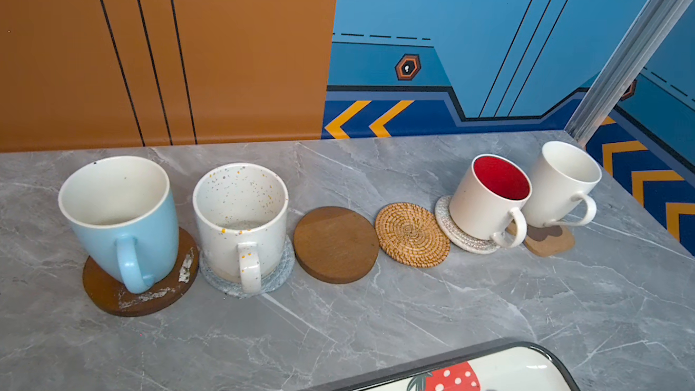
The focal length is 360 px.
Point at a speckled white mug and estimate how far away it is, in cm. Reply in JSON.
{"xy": [241, 215], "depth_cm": 40.7}
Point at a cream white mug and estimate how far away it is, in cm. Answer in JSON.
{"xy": [560, 186], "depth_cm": 46.9}
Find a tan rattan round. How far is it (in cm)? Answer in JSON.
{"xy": [413, 234], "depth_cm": 48.9}
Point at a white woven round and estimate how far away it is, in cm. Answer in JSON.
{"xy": [460, 237], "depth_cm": 49.4}
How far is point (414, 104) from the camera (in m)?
0.642
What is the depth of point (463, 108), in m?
0.684
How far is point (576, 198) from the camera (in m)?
0.471
